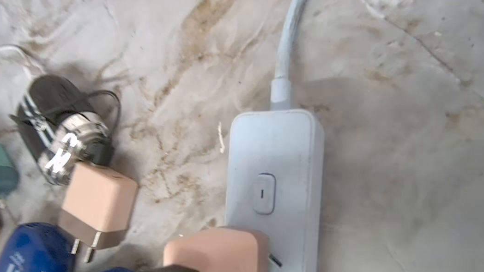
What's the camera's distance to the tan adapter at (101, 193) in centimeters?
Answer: 19.7 cm
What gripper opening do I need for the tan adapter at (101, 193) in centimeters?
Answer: 4.5 cm
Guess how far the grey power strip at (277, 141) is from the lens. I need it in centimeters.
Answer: 14.6 cm
